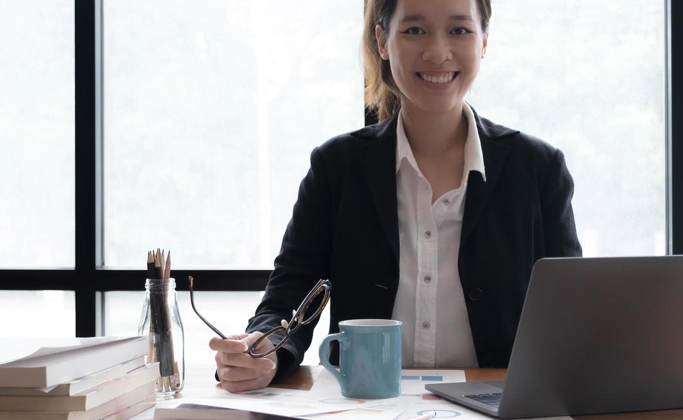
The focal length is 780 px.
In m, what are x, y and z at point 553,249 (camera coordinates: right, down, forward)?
(0.43, 0.08, 1.63)

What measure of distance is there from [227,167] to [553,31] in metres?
1.03

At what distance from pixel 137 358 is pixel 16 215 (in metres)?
1.47

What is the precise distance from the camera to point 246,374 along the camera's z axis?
114cm

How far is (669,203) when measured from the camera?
2.28 meters

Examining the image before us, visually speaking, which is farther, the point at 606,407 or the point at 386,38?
the point at 386,38

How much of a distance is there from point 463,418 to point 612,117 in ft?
5.10

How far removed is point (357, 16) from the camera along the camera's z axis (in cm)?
232

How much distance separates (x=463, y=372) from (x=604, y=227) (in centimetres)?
118

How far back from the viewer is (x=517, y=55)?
2.30 meters

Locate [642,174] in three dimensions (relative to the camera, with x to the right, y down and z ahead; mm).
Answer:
(862, -101, 2299)

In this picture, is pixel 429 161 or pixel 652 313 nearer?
pixel 652 313

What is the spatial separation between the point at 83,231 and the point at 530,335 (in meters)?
1.68

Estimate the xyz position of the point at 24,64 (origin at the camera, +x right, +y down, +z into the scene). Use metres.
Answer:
(-0.98, -0.45, 2.35)

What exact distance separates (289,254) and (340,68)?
92 centimetres

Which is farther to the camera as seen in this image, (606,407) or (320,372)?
(320,372)

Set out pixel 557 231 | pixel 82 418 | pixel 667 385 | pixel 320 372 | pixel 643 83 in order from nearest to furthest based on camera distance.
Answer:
pixel 82 418
pixel 667 385
pixel 320 372
pixel 557 231
pixel 643 83

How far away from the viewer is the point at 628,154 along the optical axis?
2.30 m

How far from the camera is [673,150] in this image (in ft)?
7.37

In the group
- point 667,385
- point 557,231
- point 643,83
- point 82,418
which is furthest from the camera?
point 643,83

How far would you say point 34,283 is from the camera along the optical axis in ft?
7.51

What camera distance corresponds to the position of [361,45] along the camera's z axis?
2021 mm

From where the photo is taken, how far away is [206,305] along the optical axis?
2327 millimetres
